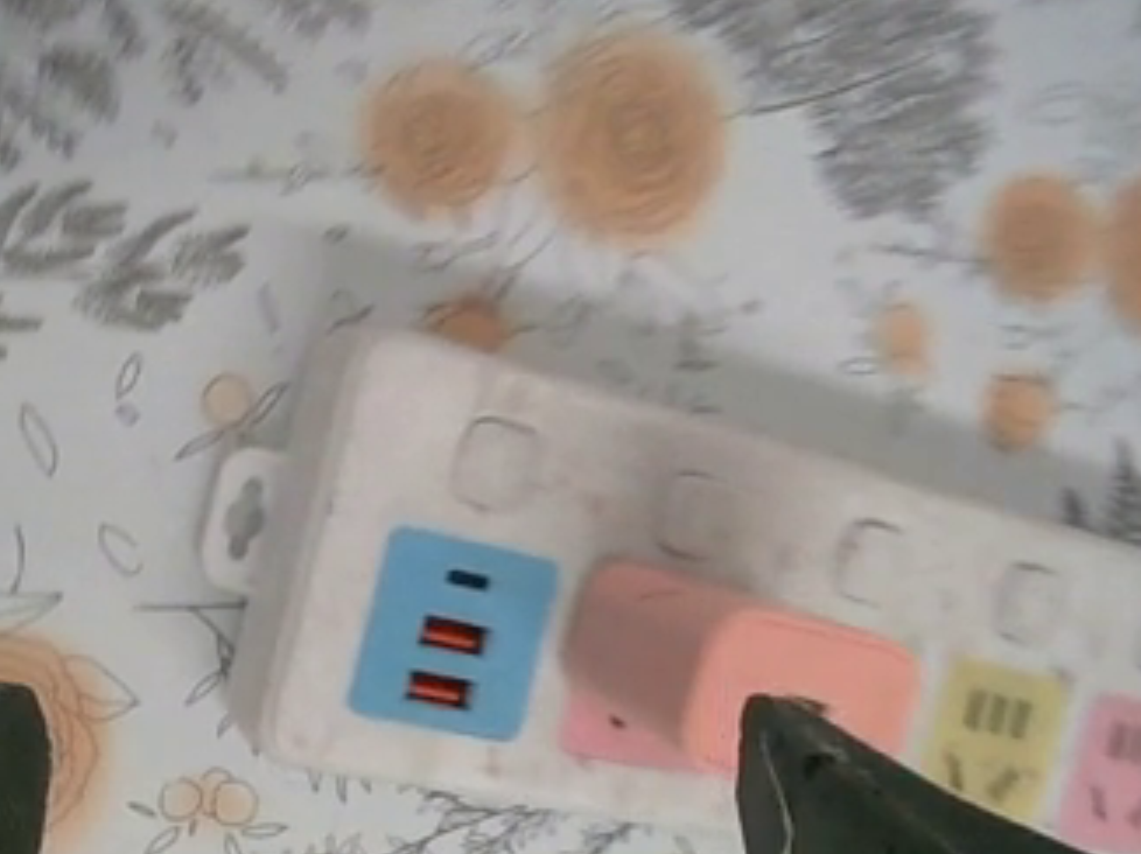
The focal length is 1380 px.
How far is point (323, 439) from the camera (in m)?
0.237
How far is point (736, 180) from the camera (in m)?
0.285
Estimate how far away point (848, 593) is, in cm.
26.9
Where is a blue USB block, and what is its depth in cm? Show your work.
Position in the image: (463, 610)
Endpoints: (431, 725), (477, 542)
Span in pixels = sqrt((477 - 431)^2 + (725 - 542)^2) = 189 px
True span ≈ 3.4 cm
Distance = focal length * true span / span in pixels = 1380 * 3.4 / 189 = 24.8 cm
